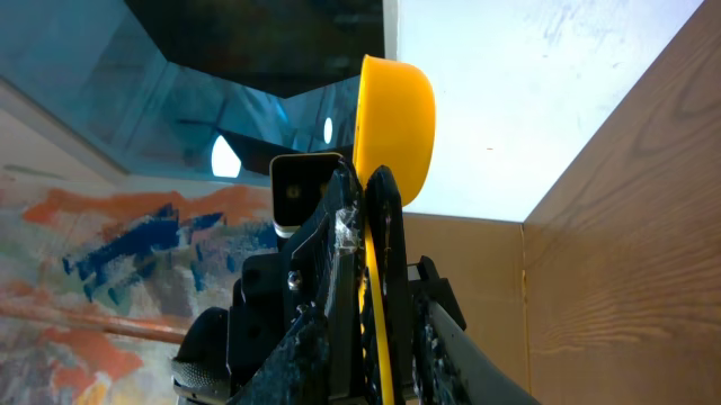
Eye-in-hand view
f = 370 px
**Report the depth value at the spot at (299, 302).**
about 14.3 centimeters

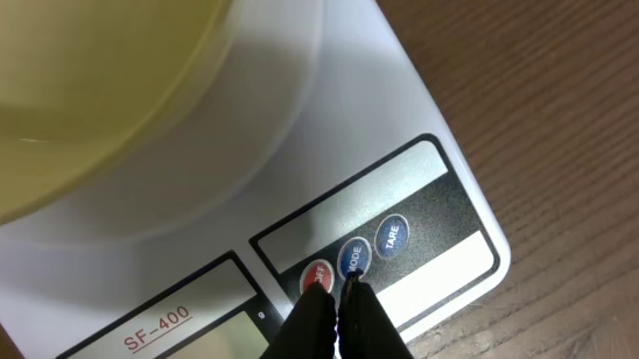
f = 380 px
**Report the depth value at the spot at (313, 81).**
about 11.2 centimeters

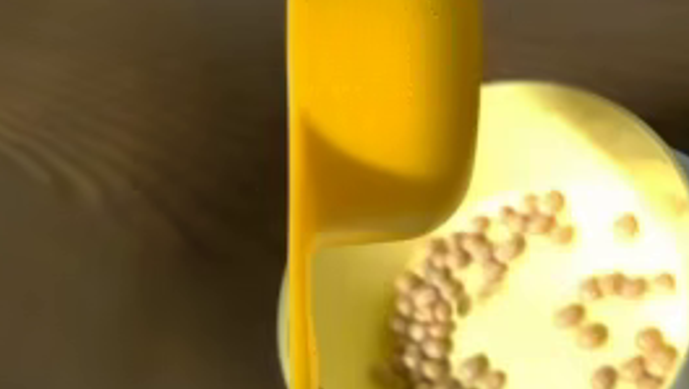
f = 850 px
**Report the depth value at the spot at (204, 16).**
about 49.0 centimeters

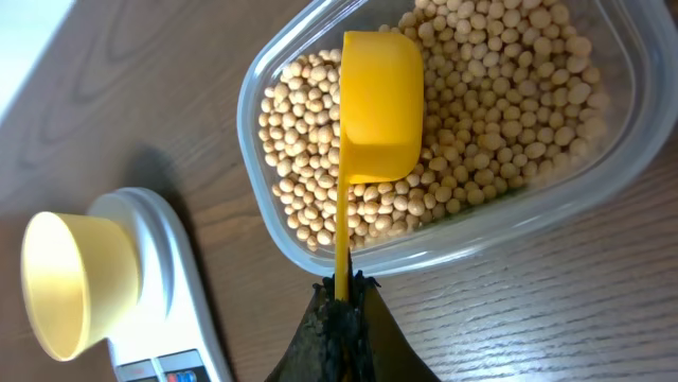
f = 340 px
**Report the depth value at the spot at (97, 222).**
about 28.2 centimeters

